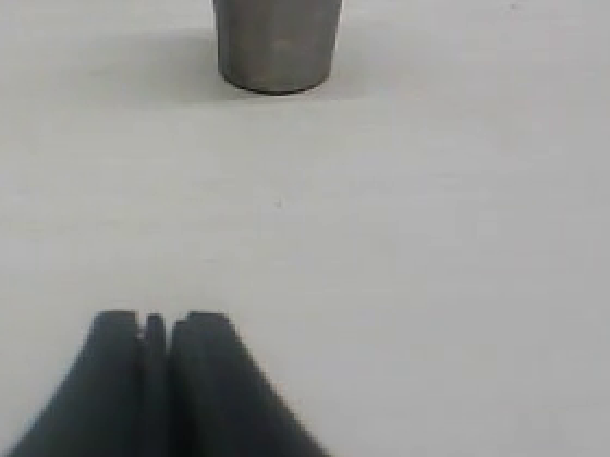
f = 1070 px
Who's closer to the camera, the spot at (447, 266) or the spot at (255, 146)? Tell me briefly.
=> The spot at (447, 266) is the nearer one.
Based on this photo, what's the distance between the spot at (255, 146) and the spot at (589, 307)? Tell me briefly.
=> Straight line: 17.0 centimeters.
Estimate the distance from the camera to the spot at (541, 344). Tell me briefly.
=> About 41.1 centimeters from the camera.
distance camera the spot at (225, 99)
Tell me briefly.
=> The spot at (225, 99) sits about 55.3 centimeters away.
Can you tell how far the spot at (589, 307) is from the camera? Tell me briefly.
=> About 43.0 centimeters from the camera.
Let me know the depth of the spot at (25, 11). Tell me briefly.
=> Around 63.1 centimeters.
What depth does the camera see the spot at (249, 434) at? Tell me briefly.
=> Roughly 8.9 centimeters from the viewpoint.
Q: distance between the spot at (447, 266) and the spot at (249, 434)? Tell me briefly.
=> About 36.2 centimeters apart.
